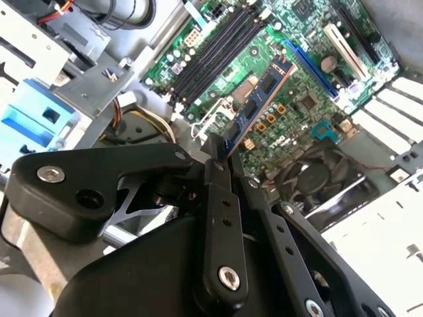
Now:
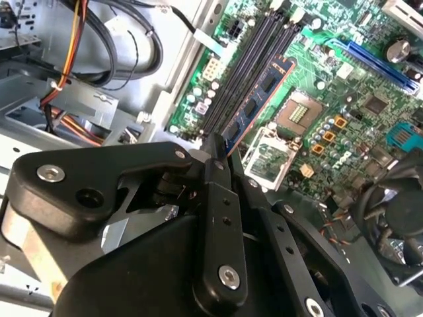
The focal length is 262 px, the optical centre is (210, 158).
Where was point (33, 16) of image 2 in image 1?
out of view
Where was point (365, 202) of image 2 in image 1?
[286, 173]
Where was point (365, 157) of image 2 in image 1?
[294, 142]
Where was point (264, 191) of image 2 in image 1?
hidden
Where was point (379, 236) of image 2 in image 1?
[289, 196]
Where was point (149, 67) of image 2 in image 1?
[140, 22]
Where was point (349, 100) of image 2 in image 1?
[290, 93]
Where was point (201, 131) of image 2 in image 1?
[172, 89]
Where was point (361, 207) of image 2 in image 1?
[283, 177]
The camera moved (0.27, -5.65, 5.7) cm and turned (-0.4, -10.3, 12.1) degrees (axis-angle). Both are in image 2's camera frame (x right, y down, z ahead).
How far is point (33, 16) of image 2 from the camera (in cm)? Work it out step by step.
Same point in image 1: out of view, so can't triangulate
Depth ≈ 23.7 cm
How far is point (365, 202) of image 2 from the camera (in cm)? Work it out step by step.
Same point in image 1: (286, 173)
Lens distortion: small
With the camera's turn undone = (286, 173) rotated by (0.4, 10.3, -12.1) degrees = (342, 150)
Disparity in y = 150 - 202 = -52 px
Pixels from centre = 150 - 158 = -8 px
Depth = (focal length · move down - pixels from centre · move ahead) / disparity = (262 · (-5.65) - (-8) · 5.7) / (-52) = (-1480.3 - (-45.6)) / (-52) = -1434.7 / (-52) = 27.6 cm
